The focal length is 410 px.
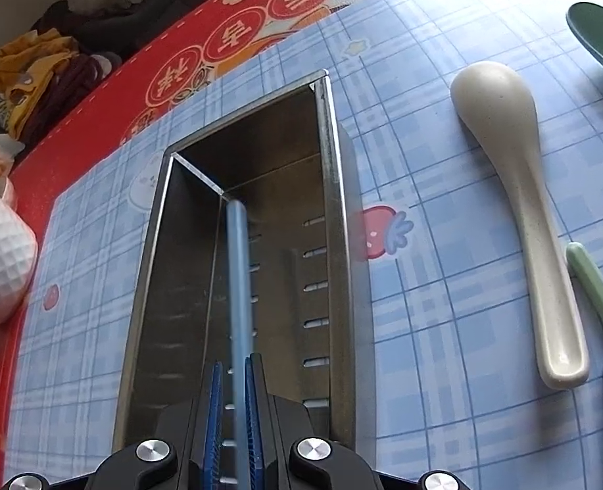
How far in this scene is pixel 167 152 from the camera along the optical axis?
200 millimetres

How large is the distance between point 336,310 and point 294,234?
0.077m

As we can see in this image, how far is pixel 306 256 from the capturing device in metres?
0.177

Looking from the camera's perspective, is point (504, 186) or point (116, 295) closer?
point (504, 186)

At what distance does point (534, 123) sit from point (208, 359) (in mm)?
173

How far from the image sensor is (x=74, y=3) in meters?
0.763

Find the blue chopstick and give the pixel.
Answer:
(241, 286)

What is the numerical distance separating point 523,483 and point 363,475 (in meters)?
0.069

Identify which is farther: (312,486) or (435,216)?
(435,216)

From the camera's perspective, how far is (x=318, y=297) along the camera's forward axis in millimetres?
162

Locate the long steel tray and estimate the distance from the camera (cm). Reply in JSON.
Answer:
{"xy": [142, 299], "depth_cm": 15.7}

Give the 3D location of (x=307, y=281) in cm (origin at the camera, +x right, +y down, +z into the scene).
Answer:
(0.3, 1.5, 16.9)

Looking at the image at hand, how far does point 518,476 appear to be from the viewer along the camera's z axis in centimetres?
9.7

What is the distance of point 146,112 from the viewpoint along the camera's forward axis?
13.57 inches

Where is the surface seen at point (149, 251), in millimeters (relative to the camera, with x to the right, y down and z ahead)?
(-66, 2, 169)

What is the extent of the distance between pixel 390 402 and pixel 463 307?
0.134 feet

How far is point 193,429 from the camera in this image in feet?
0.273

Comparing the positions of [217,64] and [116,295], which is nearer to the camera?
[116,295]

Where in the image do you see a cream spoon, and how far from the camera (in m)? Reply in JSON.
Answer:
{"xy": [527, 207], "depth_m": 0.129}

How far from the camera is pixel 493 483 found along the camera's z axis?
100 mm
